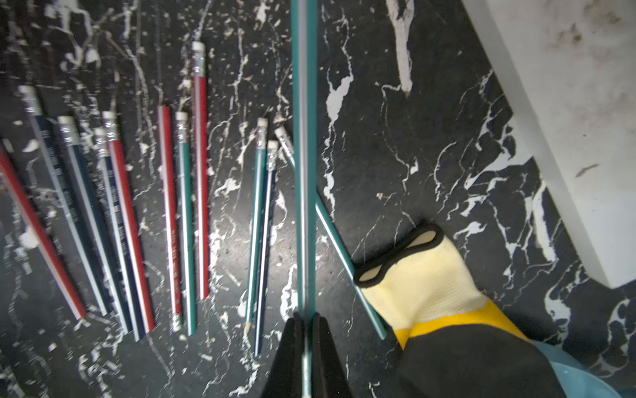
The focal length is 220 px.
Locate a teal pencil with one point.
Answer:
(303, 137)

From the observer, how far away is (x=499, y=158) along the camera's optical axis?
0.156 m

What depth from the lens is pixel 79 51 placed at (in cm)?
15.8

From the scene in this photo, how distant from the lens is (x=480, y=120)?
5.91 inches

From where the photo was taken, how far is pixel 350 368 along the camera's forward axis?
0.219 metres

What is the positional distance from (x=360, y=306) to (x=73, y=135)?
266 mm

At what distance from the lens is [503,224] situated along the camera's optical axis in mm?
168

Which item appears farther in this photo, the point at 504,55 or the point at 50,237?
the point at 50,237

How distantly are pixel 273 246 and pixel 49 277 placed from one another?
0.227 metres

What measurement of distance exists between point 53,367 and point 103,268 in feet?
0.515

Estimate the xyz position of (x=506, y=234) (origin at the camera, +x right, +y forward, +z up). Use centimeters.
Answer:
(15.2, 17.0, -2.3)

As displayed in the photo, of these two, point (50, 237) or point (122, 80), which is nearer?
point (122, 80)

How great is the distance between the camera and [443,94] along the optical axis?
14.8 cm

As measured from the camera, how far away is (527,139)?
14.8 centimetres

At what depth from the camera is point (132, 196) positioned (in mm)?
186

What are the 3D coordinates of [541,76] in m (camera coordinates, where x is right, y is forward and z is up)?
(0.134, 0.128, 0.067)

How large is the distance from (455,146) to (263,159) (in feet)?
0.449

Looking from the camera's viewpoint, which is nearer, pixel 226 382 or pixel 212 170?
pixel 212 170
